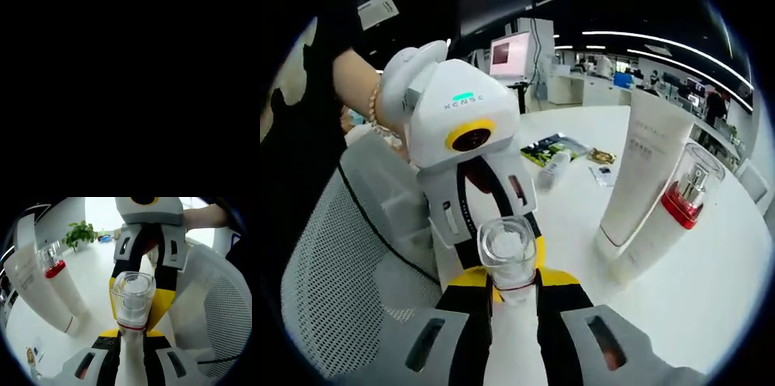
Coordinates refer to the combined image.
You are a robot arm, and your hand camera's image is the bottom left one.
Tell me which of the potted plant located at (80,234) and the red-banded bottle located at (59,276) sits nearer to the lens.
red-banded bottle
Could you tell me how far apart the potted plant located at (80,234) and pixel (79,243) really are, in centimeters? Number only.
10.7
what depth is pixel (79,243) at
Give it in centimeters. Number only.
62.9
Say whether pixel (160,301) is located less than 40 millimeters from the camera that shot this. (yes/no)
no
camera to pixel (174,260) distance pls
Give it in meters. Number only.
0.074
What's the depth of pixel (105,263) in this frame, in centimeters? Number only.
38.0
